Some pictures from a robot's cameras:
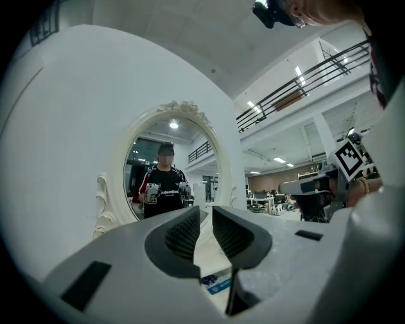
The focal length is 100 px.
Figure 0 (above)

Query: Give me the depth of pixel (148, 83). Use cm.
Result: 40.2 cm
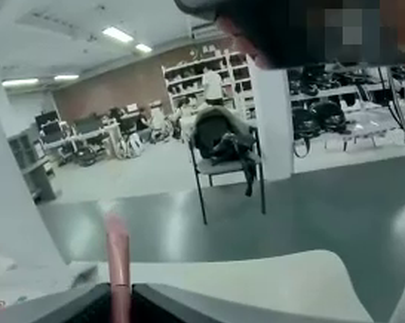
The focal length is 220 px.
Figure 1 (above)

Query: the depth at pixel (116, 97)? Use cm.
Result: 421.5 cm
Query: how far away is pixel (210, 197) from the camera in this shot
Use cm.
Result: 217.6 cm
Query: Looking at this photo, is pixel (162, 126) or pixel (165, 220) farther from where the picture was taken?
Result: Pixel (162, 126)
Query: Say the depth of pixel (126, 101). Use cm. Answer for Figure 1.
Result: 428.6 cm
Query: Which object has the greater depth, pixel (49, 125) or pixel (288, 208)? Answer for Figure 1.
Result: Pixel (49, 125)
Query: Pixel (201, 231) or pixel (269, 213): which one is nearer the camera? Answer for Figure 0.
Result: Pixel (201, 231)
